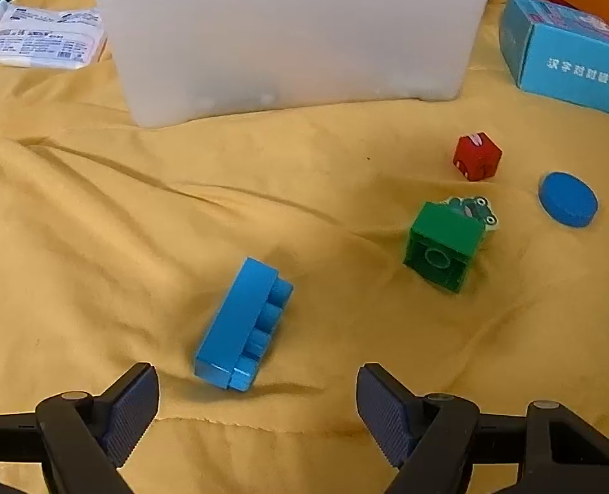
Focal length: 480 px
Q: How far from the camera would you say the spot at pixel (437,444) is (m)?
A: 0.080 m
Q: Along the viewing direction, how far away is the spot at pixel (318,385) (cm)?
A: 18.5 cm
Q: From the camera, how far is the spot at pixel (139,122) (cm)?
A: 28.9 cm
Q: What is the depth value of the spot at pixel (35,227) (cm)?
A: 21.7 cm
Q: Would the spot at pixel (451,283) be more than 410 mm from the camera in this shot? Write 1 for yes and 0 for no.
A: 0
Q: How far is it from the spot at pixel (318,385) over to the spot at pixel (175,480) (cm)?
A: 6.6 cm
